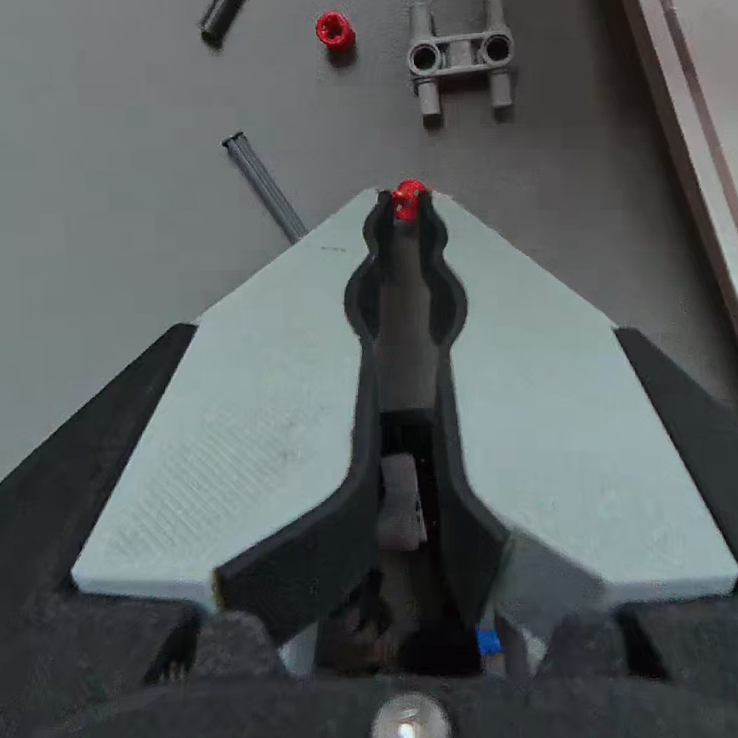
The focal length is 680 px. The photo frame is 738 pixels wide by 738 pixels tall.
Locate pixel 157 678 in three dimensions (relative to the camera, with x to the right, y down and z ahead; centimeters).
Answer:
(-1.7, 2.5, 6.3)

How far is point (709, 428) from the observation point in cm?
8.1

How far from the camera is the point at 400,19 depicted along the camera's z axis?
14.5 cm

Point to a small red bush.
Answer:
(407, 200)

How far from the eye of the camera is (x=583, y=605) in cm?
6.7

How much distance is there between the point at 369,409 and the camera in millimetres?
85

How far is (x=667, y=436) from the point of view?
80 mm

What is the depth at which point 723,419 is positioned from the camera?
0.082 meters

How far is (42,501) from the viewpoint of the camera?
7.6 cm

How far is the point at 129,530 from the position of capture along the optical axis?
0.240 ft

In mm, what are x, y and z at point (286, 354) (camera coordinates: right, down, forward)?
(-11, -3, 92)
